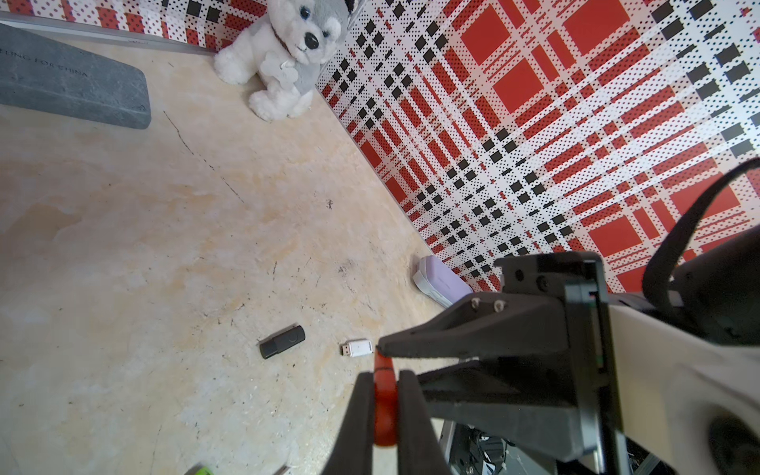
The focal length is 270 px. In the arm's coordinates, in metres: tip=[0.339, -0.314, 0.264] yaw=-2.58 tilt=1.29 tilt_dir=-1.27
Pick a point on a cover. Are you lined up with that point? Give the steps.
Cover: at (386, 411)
Where the gripper would land, going straight down: (194, 445)
Gap right in the picture ~ -0.007 m (measured in the arm's xy plane; from this camera angle, the point appears right of the landing spot)
Gap up in the picture ~ -0.010 m (measured in the arm's xy plane; from this camera angle, the point appears above the landing spot)
Picture right, in the arm's axes = (cos(yaw), sin(yaw)) = (cos(-2.58), sin(-2.58)) = (-0.846, -0.533)
Picture up, in the arm's axes = (-sin(yaw), cos(yaw)) = (0.533, -0.846)
Move = gap right * picture right + gap up * picture up = -0.007 * (-0.846, -0.533) + (-0.010) * (0.533, -0.846) = (0.001, 0.012) m
New position = tip + move = (0.339, -0.314) + (0.001, 0.012) = (0.340, -0.302) m
Length of the move = sqrt(0.001**2 + 0.012**2) = 0.012 m
Lined up (within 0.02 m)? 0.012 < 0.02, so yes
